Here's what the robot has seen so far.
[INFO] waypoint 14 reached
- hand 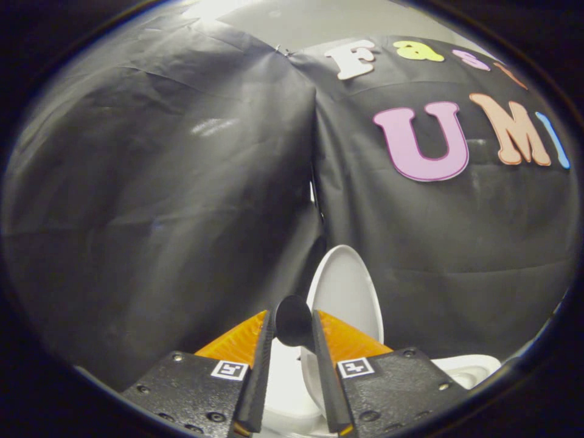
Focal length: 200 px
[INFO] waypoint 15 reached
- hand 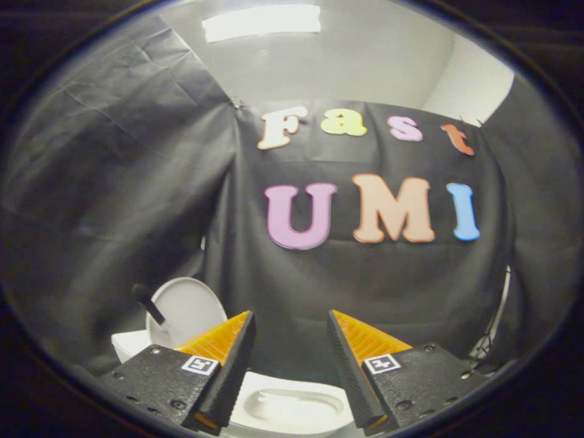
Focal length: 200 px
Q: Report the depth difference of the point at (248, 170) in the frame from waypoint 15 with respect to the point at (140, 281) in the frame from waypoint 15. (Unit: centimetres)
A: 50.1 centimetres
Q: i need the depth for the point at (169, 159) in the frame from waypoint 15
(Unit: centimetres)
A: 63.4 centimetres
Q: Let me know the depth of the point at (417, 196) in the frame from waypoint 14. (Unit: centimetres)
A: 46.0 centimetres
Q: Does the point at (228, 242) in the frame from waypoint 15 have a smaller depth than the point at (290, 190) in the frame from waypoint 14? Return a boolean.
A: false
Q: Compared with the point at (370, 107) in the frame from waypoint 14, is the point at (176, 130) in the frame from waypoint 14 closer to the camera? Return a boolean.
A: true
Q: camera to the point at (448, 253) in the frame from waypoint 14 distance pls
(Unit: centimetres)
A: 39.2 centimetres
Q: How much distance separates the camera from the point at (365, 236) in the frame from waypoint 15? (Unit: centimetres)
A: 67.5 centimetres
